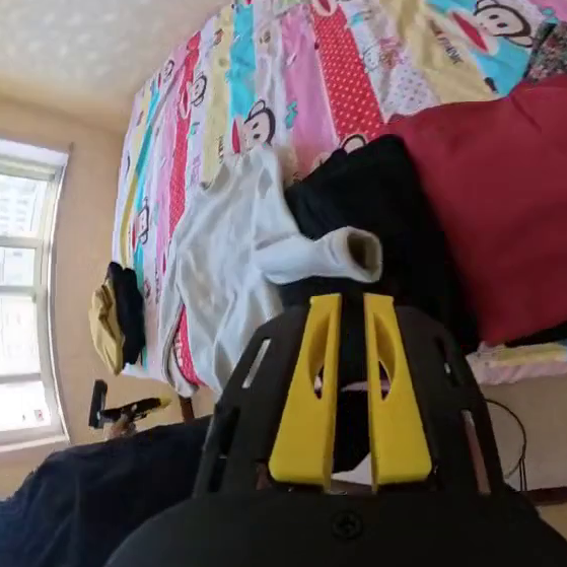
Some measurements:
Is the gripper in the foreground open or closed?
Slightly open
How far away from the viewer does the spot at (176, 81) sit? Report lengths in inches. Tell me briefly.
About 40.2 inches.
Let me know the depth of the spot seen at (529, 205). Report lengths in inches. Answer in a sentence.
The spot seen at (529, 205) sits about 7.2 inches away.
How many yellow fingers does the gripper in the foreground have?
The gripper in the foreground has two yellow fingers.
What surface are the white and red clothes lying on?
A bed with a colorful cartoon-print cover
